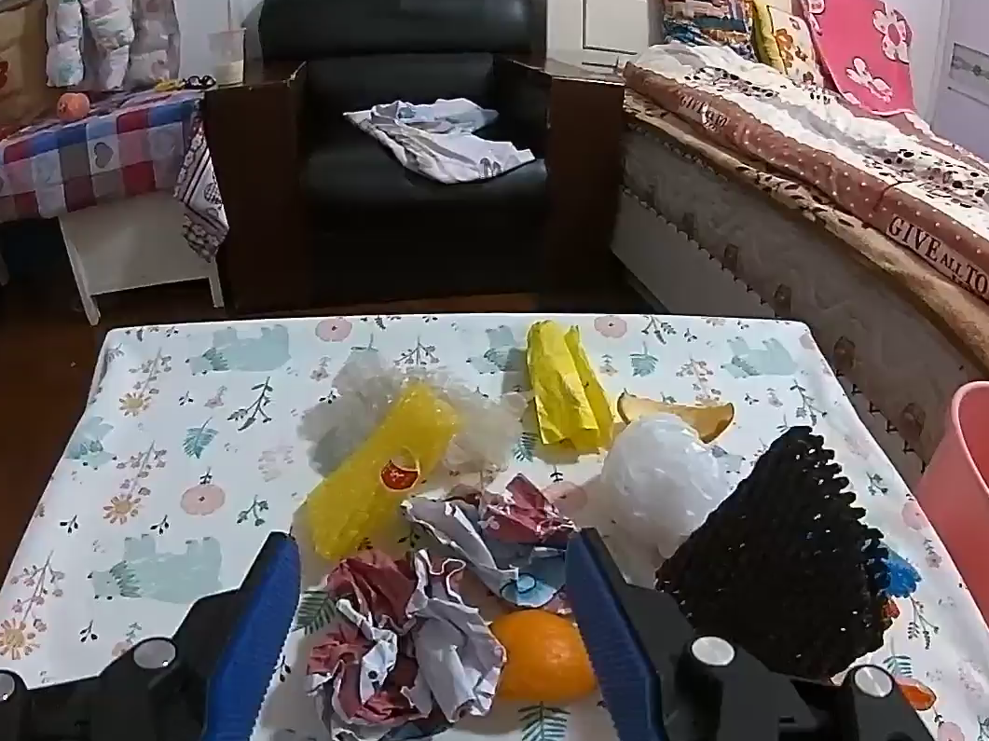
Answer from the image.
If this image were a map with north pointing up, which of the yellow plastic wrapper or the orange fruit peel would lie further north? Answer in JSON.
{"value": "the yellow plastic wrapper"}

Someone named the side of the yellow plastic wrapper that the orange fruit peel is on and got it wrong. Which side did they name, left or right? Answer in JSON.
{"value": "left"}

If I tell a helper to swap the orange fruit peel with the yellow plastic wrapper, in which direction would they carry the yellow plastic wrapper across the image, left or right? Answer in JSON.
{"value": "right"}

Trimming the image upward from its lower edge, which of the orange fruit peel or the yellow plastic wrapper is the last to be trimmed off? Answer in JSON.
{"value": "the yellow plastic wrapper"}

